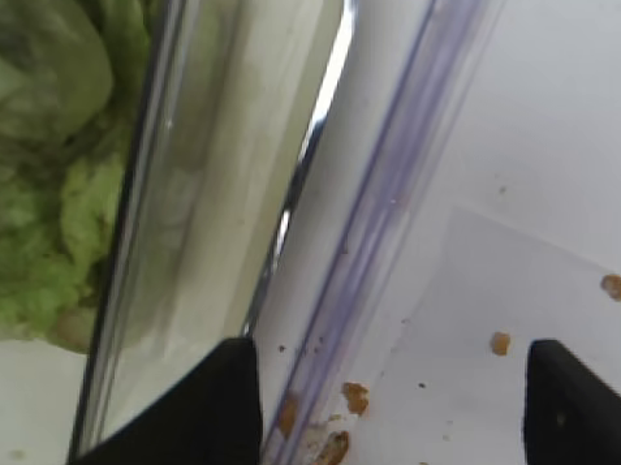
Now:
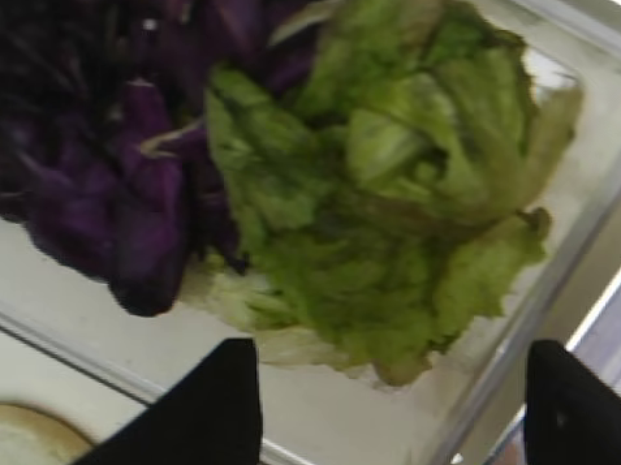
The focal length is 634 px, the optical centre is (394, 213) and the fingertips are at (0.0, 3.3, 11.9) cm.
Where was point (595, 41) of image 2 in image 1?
out of view
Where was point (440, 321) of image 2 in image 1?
[75, 268]
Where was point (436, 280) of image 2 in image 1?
[57, 218]
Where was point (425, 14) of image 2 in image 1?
out of view
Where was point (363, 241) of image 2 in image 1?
out of view
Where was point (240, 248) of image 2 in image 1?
out of view
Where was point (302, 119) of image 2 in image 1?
out of view
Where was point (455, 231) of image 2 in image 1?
[47, 150]
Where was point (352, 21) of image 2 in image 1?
out of view
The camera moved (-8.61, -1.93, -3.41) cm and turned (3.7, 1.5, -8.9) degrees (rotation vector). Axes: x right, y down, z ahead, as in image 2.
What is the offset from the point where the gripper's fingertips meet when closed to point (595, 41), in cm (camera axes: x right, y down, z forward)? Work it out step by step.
In image 1: out of view, so can't triangulate
Depth ≈ 17.7 cm
Right of the camera = (x - centre x) × depth / focal length = (595 - 394) × 17.7 / 634 = 5.6 cm
Down from the camera = (y - centre y) × depth / focal length = (41 - 213) × 17.7 / 634 = -4.8 cm
From the fingertips = (right, down, depth) - fingertips = (5.6, -4.8, 17.7) - (0.0, 3.3, 11.9) = (5.6, -8.1, 5.8) cm
Between the fingers? no
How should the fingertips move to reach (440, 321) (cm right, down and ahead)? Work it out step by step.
In image 1: (75, 268)
Lens distortion: small
Corrected for the turn = (75, 268) rotated by (-3.7, -1.5, 8.9) degrees = (44, 258)
Parallax in x = 44 - 440 = -396 px
Pixels from centre = 44 - 394 = -350 px
Depth = (focal length × move right - pixels from centre × move ahead) / parallax = (634 × (-8.61) - (-350) × (-3.41)) / (-396) = (-5458.74 - 1193.5) / (-396) = -6652.24 / (-396) = 16.8 cm
Right of the camera = (x - centre x) × depth / focal length = (440 - 394) × 16.8 / 634 = 1.2 cm
Down from the camera = (y - centre y) × depth / focal length = (321 - 213) × 16.8 / 634 = 2.9 cm
From the fingertips = (right, down, depth) - fingertips = (1.2, 2.9, 16.8) - (0.0, 3.3, 11.9) = (1.2, -0.4, 4.9) cm
Between the fingers? no
